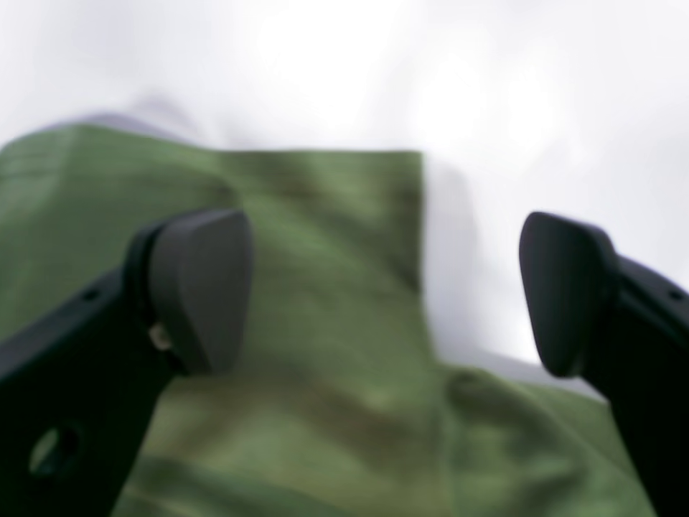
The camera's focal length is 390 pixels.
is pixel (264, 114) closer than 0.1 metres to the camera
no
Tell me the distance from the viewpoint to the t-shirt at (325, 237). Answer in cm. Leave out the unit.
13.3
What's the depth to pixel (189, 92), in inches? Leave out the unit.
5.5
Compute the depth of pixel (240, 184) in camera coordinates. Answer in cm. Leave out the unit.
13.2
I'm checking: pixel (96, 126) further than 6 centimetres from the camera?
yes
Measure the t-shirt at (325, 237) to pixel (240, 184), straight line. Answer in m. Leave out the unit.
0.032
